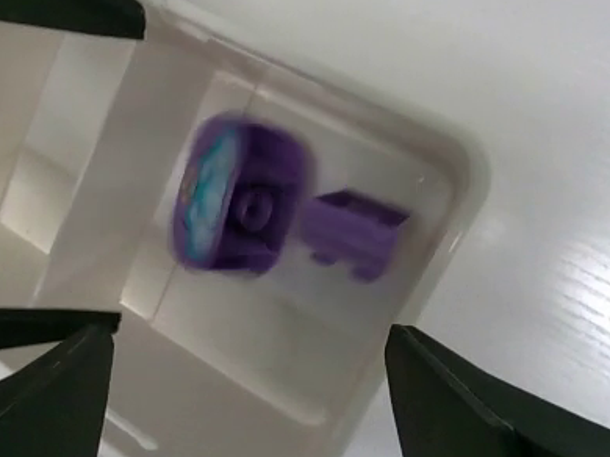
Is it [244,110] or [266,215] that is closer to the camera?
[266,215]

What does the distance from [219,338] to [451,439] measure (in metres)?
0.188

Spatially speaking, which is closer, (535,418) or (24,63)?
(535,418)

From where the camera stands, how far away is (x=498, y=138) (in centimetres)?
24.6

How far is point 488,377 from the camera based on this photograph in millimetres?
108

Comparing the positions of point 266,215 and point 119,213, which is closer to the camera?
point 266,215

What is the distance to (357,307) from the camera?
262 mm

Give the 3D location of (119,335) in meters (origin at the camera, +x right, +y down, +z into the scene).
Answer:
(-0.080, 0.046, 0.259)

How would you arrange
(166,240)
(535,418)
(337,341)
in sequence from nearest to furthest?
(535,418), (337,341), (166,240)

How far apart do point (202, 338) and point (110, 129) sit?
0.105m

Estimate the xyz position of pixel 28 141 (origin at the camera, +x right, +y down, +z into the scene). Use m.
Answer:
(-0.144, -0.045, 0.312)

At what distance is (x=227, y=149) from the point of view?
228mm

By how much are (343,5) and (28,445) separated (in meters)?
0.223

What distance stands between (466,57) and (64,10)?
0.514 feet

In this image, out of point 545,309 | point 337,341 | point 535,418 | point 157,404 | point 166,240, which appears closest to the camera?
point 535,418

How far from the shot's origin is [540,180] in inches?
9.53

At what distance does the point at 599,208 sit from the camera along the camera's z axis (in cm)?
23.6

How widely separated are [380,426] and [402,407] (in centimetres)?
13.3

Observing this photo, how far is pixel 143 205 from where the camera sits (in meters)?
0.284

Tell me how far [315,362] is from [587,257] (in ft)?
0.379

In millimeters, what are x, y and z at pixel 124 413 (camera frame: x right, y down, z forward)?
(-61, 63, 203)

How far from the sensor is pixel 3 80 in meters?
0.299

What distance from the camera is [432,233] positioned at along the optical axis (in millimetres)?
250
